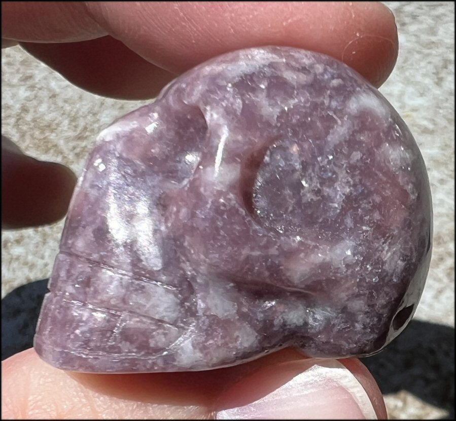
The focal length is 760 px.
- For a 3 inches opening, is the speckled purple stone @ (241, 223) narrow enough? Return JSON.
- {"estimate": true}
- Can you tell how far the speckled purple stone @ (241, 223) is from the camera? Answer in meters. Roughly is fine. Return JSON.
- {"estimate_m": 0.09}
